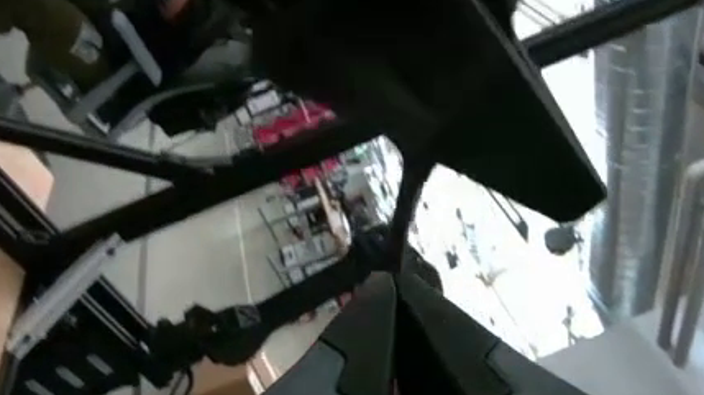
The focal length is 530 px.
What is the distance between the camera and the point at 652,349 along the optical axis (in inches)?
121.23

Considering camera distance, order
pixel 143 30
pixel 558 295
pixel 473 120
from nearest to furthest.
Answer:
pixel 473 120 → pixel 143 30 → pixel 558 295

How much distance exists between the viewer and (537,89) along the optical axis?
5.02 inches

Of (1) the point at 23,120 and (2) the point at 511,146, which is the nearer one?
(2) the point at 511,146

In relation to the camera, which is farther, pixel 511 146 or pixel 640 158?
pixel 640 158

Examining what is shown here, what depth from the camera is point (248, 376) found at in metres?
2.565

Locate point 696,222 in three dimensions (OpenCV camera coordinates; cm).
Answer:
(159.1, 11.4, 244.5)

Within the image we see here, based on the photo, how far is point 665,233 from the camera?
10.876 feet

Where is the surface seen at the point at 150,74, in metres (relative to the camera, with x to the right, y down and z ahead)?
(-0.712, -0.433, 1.871)

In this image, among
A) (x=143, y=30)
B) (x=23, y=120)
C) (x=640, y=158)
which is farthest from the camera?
(x=640, y=158)

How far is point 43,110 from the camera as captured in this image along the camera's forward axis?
2173 millimetres

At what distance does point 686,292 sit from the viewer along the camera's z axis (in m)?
2.727

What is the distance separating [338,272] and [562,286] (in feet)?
12.013

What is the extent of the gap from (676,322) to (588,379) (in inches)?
23.47

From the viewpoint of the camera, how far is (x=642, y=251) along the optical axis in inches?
133.14

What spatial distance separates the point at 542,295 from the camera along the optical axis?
405.6 centimetres

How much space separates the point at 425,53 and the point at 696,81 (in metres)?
3.274

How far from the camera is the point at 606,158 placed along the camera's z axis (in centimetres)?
312.6

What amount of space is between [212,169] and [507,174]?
19.21 inches

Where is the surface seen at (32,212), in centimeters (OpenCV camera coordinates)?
(-36.8, 1.7, 60.3)

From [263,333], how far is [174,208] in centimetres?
26.4

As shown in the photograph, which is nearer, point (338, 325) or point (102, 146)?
point (338, 325)

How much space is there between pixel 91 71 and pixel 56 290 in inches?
59.82
